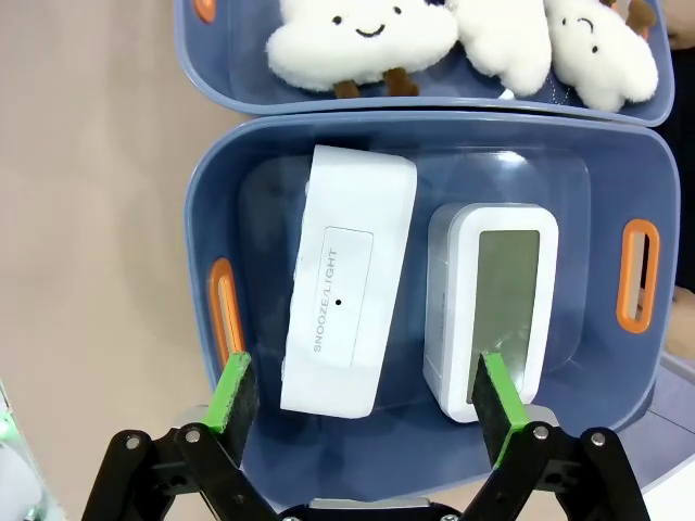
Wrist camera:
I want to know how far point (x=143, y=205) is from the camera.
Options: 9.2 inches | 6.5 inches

9.2 inches

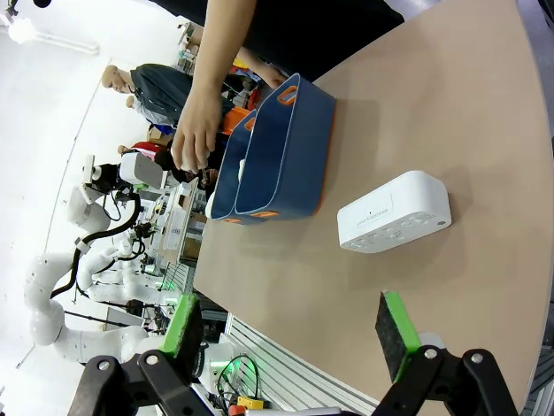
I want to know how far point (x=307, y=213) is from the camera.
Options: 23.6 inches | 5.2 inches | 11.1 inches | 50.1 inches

23.6 inches

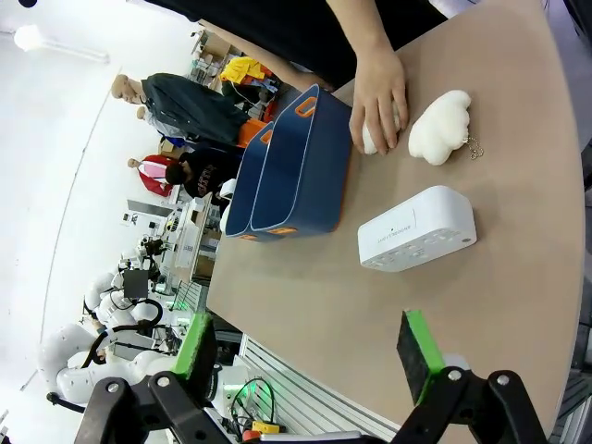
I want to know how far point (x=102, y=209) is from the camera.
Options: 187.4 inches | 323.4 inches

187.4 inches

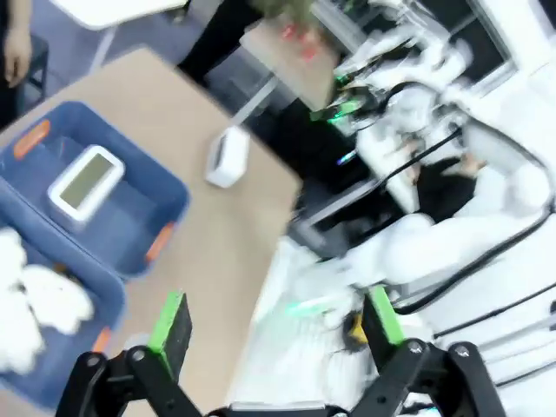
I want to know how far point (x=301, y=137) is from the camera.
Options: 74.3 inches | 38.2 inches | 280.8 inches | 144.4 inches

74.3 inches

